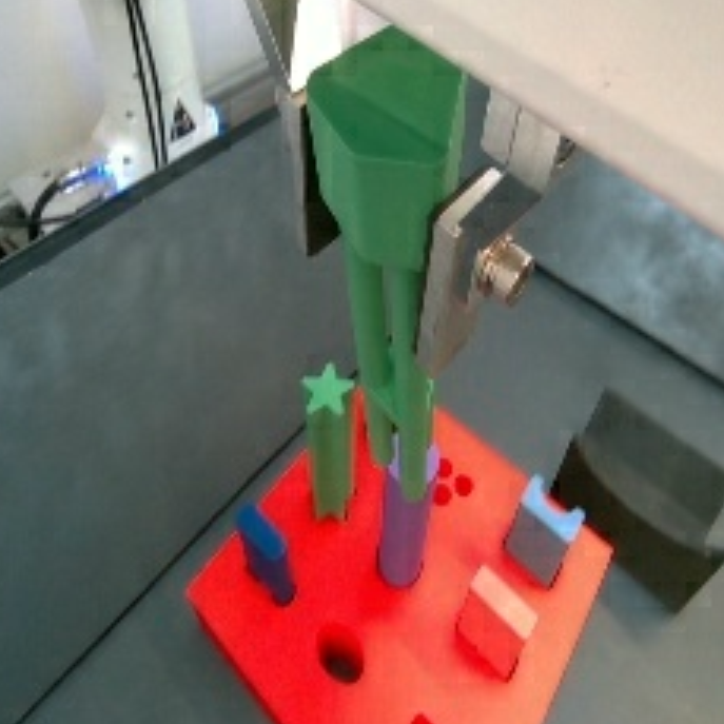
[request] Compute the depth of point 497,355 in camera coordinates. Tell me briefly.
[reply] I'd say 55.7 cm.
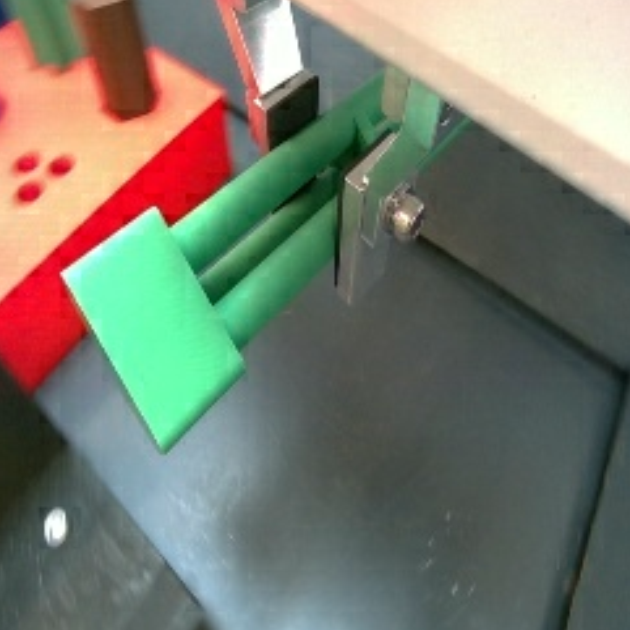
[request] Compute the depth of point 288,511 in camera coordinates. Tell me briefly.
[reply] I'd say 19.6 cm.
